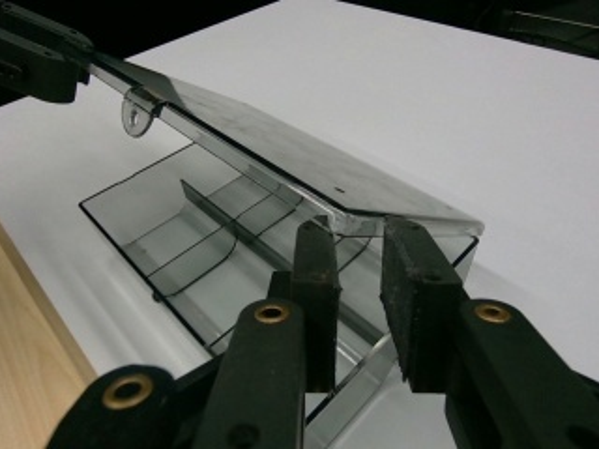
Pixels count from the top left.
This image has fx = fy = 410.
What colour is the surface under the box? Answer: White
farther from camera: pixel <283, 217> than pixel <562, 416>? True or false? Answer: True
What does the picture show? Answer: Black gripper jaws are next to the raised lid of a clear, divided plastic box on a white surface.
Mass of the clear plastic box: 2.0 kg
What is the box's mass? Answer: 2.0 kg
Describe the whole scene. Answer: A clear plastic box with inner dividers sits on a white surface with its lid partly raised. Black gripper jaws are in the foreground near a corner of the lid, and another dark gripper-like part is at the upper left by the lid's other end. A strip of light wood shows at the lower left, and the background is dark.
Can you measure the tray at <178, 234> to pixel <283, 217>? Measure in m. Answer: Best guess: 0.070 metres.
